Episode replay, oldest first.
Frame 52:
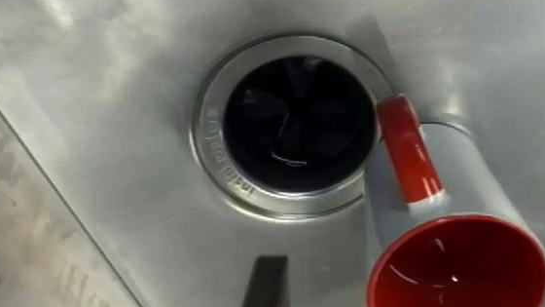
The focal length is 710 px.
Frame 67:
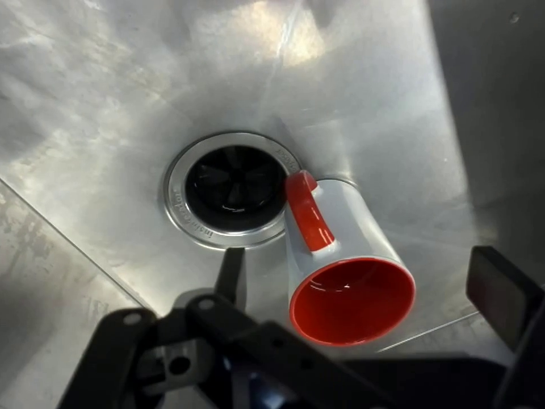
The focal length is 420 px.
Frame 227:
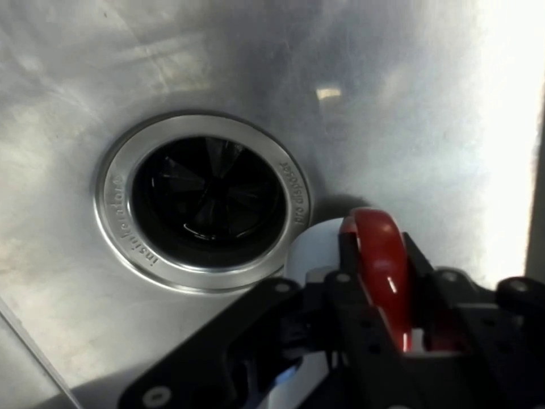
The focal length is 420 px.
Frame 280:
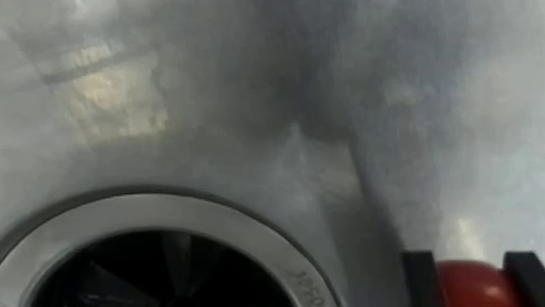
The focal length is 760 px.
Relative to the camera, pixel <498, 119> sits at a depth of 8.0in.
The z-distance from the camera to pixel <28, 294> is 9.0in.
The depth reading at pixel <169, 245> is 9.6in.
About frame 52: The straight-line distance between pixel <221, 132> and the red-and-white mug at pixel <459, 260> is 5.9in.
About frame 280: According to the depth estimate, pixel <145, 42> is 7.9in from the camera.
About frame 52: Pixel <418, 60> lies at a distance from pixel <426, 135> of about 1.6in.
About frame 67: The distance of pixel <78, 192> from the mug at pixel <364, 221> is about 8.6in.
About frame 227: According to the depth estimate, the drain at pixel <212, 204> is 10.5in from the camera.
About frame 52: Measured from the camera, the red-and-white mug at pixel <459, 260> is 14.6in away.
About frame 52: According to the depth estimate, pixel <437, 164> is 13.8in from the camera.
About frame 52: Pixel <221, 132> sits 16.1in from the camera.
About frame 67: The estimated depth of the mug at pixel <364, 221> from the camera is 11.7in.
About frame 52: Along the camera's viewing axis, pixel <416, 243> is 14.6in out.
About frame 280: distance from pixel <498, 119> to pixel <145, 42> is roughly 3.7in
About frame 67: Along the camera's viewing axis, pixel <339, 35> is 11.0in out.
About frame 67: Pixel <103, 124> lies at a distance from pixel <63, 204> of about 3.0in.
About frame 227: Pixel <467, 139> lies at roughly 8.3in from the camera.
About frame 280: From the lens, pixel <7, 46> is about 7.9in away.
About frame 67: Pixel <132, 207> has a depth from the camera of 13.4in.
